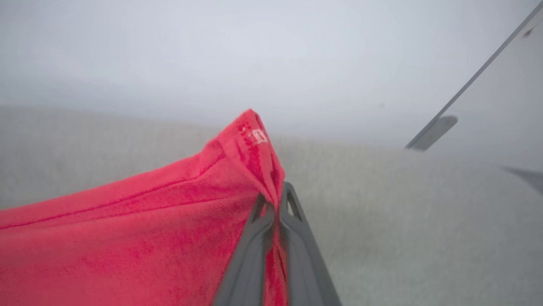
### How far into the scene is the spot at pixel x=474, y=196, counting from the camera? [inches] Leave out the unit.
10.4

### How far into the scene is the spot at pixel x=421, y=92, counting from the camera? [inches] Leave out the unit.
13.5

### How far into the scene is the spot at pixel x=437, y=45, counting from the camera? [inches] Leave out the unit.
10.8

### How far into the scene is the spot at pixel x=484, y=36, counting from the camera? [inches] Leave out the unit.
10.1

